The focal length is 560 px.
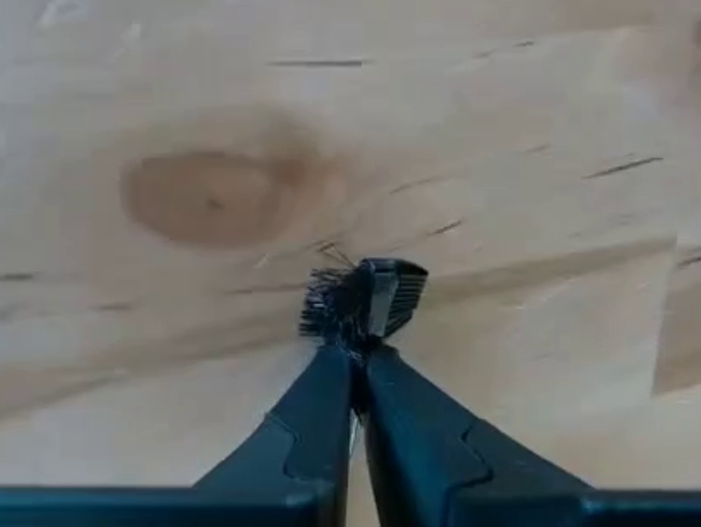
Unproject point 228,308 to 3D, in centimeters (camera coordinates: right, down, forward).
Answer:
(-2.1, 0.8, 9.5)

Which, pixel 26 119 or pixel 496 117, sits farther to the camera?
pixel 496 117

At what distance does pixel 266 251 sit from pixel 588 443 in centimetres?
9.2

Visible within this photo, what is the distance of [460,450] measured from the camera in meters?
0.07

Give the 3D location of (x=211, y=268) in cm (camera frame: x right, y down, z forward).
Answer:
(-2.3, 0.1, 9.1)

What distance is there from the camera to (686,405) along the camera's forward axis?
0.14m

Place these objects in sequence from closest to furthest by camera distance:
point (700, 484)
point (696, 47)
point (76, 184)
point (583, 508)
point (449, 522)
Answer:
point (583, 508), point (449, 522), point (76, 184), point (696, 47), point (700, 484)

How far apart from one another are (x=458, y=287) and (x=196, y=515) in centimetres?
8.0

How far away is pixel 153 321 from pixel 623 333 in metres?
0.10

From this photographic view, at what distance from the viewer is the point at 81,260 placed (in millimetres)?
85

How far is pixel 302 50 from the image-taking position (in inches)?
3.31

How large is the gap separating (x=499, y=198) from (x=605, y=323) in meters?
0.04

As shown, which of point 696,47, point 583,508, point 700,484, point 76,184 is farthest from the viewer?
point 700,484

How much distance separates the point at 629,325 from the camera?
0.12m

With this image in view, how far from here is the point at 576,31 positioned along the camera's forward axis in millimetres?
96

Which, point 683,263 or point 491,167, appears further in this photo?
point 683,263

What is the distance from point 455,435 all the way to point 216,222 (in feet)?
0.16

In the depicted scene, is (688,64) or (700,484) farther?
(700,484)

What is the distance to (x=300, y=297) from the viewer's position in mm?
98

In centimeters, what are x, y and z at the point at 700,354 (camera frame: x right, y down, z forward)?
(8.0, 2.1, 13.3)

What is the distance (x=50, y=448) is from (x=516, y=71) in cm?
10.4

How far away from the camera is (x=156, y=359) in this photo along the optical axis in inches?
3.71

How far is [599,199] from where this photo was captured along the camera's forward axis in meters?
0.11
